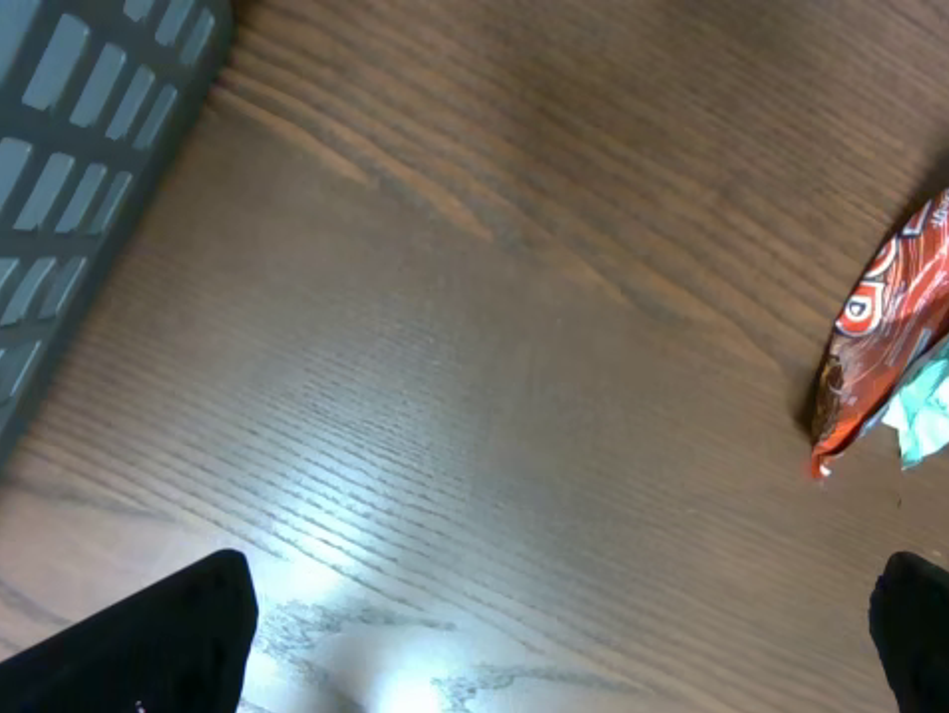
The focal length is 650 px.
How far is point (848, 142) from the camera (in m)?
0.328
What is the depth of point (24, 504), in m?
0.297
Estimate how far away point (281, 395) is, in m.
0.306
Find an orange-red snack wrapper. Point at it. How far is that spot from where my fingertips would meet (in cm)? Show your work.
Where the fingertips would meet: at (555, 589), depth ≈ 9.5 cm
Orange-red snack wrapper: at (926, 285), depth ≈ 31.1 cm
Forward = object depth - fingertip depth = 31.1 - 9.5 = 21.6 cm
Right of the fingertips ≈ 17.7 cm
Down from the fingertips ≈ -7.0 cm
Total distance = √(forward² + right² + down²) = √(21.6² + 17.7² + (-7.0)²) = 28.8 cm
